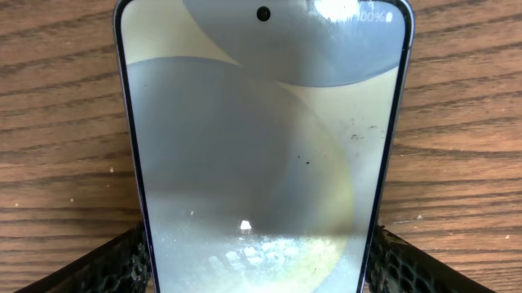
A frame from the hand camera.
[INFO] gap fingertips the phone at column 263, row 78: 6 centimeters.
